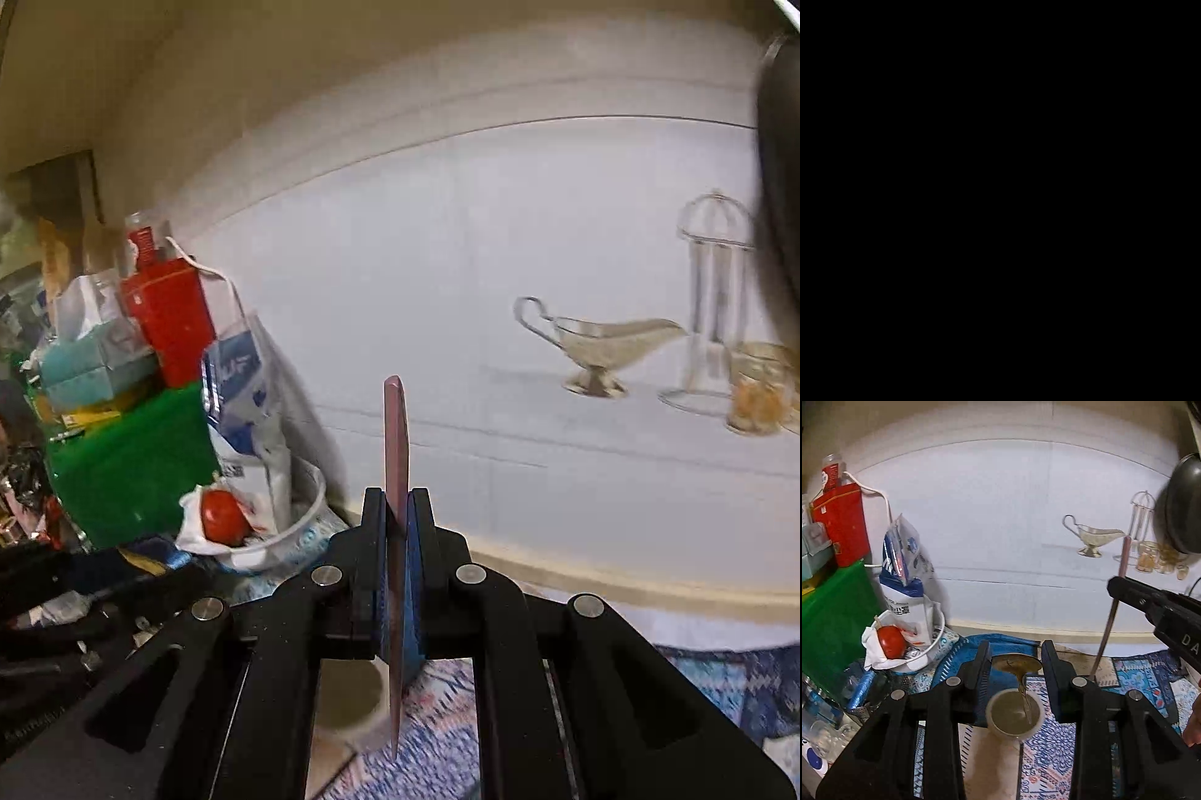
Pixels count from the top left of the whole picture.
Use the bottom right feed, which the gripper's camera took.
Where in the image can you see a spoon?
(1016, 663)

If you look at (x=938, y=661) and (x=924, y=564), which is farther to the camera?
(x=938, y=661)

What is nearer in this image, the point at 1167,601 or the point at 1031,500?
the point at 1167,601

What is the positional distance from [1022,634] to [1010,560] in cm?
19.9

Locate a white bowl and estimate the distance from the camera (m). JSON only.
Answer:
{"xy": [934, 644], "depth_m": 0.360}

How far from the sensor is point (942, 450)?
254 mm

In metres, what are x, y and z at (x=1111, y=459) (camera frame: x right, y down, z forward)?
(0.190, -0.252, 0.220)

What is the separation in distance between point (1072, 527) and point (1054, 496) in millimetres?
68

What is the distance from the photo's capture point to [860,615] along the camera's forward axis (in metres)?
0.365

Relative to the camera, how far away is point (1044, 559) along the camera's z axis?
36.5 centimetres

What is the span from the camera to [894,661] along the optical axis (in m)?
0.313

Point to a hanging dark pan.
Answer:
(1191, 508)

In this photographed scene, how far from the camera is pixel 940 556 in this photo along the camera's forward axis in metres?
0.393

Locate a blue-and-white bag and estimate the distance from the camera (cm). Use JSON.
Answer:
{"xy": [906, 585], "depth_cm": 26.6}

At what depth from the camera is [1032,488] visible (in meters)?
0.285

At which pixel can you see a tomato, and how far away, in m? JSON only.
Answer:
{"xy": [891, 642], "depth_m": 0.330}

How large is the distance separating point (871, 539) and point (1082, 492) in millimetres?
490

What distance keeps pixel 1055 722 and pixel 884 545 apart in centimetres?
45.6

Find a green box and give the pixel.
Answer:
(823, 615)

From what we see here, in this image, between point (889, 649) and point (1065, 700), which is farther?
point (889, 649)

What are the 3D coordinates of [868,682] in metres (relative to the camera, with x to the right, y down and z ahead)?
(-0.292, 0.174, 0.303)

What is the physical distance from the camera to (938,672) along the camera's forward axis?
16.17 inches

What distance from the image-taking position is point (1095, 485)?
0.852 feet
